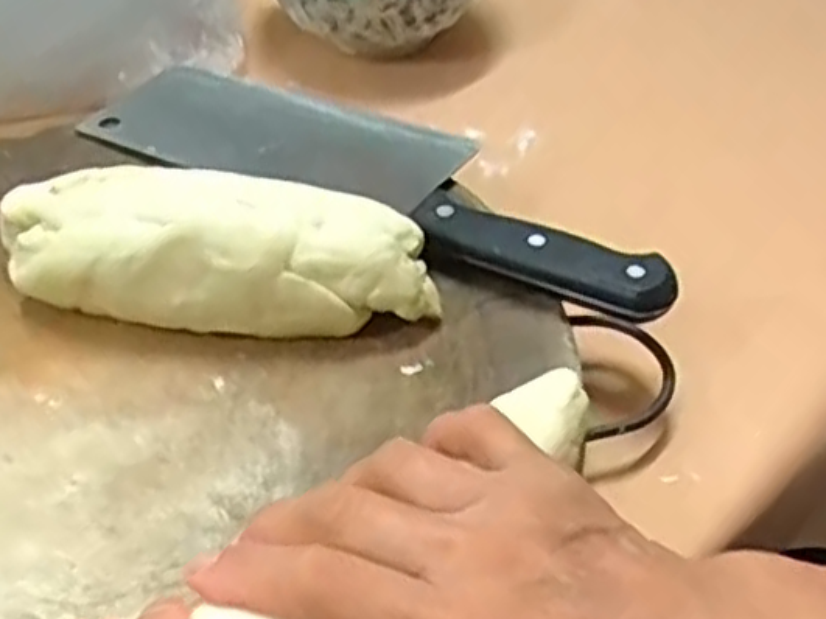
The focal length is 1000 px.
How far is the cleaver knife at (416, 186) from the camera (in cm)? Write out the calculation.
Opposite edges: (113, 102), (678, 292)
Actual size across the line of sight ≈ 26.1 cm
Apparent size = √((678 − 113)² + (292 − 102)²) = 596 px
Distance from the camera = focal length × actual size ÷ apparent size = 1000 × 26.1 ÷ 596 = 43.8 cm
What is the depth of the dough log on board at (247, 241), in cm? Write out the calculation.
Opposite edges: (0, 233), (425, 268)
Actual size across the line of sight ≈ 16.2 cm
Apparent size = √((425 − 0)² + (268 − 233)²) = 426 px
Distance from the camera = focal length × actual size ÷ apparent size = 1000 × 16.2 ÷ 426 = 38.0 cm
